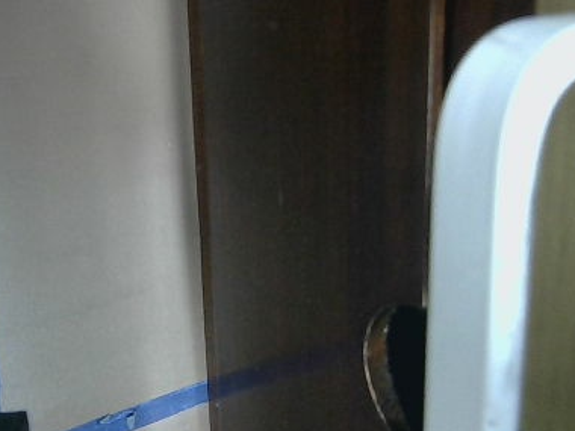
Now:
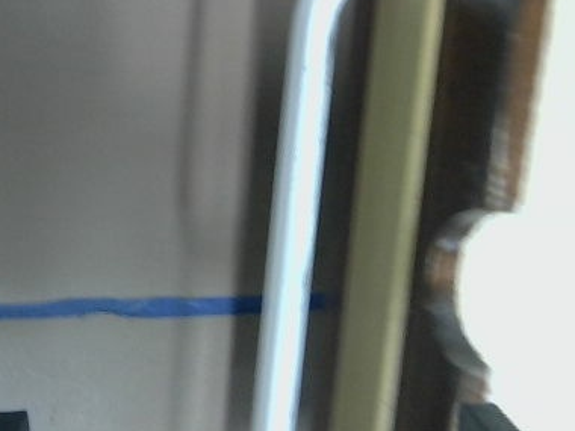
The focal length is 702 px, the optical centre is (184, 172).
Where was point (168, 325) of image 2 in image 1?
out of view
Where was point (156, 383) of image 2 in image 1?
out of view
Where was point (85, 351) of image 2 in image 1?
out of view
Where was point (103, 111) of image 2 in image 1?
out of view
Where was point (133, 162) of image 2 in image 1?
out of view
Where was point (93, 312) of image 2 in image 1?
out of view
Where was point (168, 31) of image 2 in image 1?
out of view
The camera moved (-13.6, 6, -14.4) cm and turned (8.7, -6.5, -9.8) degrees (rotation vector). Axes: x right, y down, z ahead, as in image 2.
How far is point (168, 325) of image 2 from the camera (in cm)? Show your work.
In image 1: out of view, so can't triangulate
Depth ~ 34.9 cm
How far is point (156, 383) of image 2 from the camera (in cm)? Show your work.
In image 1: out of view, so can't triangulate
Depth ~ 35.1 cm
